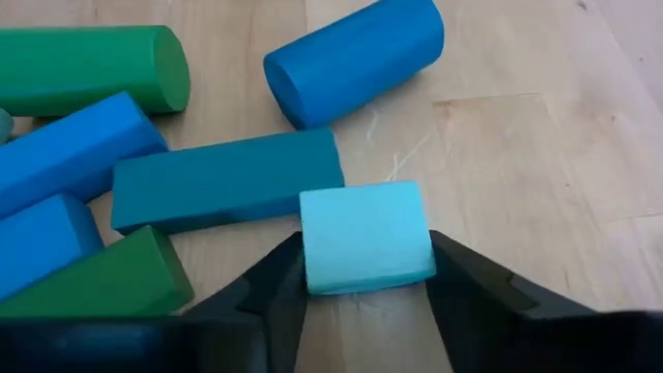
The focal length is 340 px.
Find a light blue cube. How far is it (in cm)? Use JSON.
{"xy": [366, 233], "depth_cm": 9.1}
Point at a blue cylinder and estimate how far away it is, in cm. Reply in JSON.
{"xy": [354, 60], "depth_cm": 10.8}
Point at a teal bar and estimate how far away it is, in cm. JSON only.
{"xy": [227, 178], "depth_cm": 10.0}
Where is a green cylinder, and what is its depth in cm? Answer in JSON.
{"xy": [88, 68], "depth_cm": 10.5}
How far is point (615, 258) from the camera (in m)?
0.107
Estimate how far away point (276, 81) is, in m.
0.109
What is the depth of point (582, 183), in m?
0.117
